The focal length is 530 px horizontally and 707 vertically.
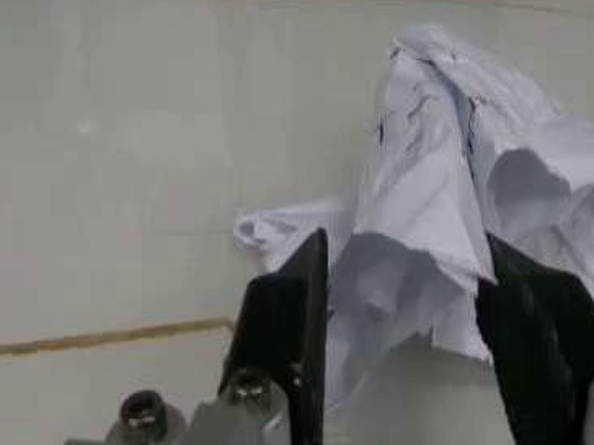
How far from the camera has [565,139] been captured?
0.511ft

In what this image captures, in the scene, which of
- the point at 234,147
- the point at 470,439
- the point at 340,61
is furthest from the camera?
the point at 340,61

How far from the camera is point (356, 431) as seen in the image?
0.138 m

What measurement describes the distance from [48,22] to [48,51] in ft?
0.075

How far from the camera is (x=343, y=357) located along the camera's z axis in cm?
14.4

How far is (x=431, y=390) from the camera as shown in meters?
0.145

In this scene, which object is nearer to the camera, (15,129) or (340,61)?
(15,129)

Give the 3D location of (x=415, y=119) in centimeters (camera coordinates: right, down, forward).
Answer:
(3.4, -2.2, 14.9)

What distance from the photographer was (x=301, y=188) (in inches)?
7.82

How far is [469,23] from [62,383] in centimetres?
24.0

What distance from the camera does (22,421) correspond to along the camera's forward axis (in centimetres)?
14.0

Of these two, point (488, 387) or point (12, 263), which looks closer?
point (488, 387)

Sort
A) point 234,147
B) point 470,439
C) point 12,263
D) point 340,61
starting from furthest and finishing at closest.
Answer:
point 340,61, point 234,147, point 12,263, point 470,439

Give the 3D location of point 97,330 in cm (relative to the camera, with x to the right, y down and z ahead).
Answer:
(-5.8, 2.4, 15.8)

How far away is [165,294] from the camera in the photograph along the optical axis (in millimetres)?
167

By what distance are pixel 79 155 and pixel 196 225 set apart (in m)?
0.056

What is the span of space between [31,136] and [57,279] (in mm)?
66

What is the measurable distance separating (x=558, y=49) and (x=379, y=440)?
0.697 feet

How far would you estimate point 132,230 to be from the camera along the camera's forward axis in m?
0.184

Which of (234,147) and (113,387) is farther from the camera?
(234,147)

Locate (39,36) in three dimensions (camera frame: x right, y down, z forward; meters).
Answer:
(-0.120, -0.066, 0.265)

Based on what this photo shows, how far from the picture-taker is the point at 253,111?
22.9 centimetres
